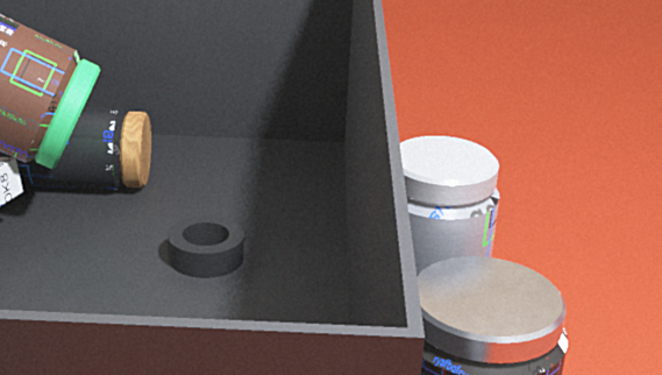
Input: Q: distance between point (132, 196) and point (41, 30) (meters)?
Output: 0.169
Input: Q: distance between point (158, 302) and point (211, 89) (meters)?
Output: 0.260
Input: Q: distance between point (93, 316) and point (332, 57) (meters)?
Output: 0.614
Input: Estimate how far from the lens point (211, 89) is. Answer in meters.
Output: 0.900
Input: Camera distance of point (132, 196) (meters)?
Output: 0.818
Input: how far away is point (93, 316) from the camera in this shot
Answer in meters.
Output: 0.294
Input: Tell me the distance from the viewpoint to point (158, 302). Answer in meters.
Output: 0.691
Input: Given point (332, 57) and point (657, 311), return the one closer to the camera.
Output: point (657, 311)
